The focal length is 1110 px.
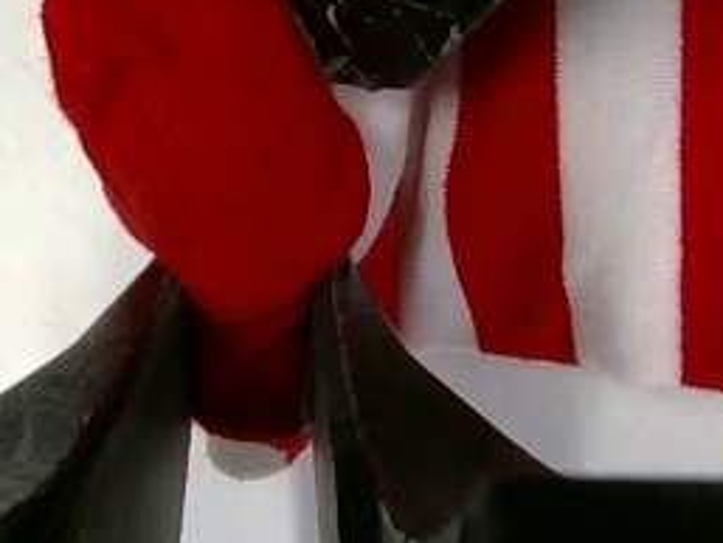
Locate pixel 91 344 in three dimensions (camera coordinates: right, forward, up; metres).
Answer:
(-0.027, 0.109, -0.007)

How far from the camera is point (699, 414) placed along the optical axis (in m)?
0.165

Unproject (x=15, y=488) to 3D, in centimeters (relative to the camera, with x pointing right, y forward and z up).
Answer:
(-2.3, 7.4, -1.4)

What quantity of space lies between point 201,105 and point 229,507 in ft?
0.305

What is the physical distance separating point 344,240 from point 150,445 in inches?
1.40

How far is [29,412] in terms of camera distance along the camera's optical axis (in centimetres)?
9.2

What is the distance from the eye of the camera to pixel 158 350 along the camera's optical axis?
0.112m

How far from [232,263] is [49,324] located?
0.072 metres

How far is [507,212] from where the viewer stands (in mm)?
146

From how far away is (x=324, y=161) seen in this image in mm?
125

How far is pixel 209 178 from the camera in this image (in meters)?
0.121

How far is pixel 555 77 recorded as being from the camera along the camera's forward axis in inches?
5.47

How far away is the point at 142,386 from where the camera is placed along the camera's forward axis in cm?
10.1

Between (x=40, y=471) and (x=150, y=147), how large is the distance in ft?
0.164

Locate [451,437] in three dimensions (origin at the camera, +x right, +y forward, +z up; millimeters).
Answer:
(7, 88, -13)

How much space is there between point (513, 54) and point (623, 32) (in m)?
0.014

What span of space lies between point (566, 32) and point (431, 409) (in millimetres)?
62

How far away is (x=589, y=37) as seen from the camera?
0.447 ft

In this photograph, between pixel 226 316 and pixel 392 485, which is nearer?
pixel 392 485
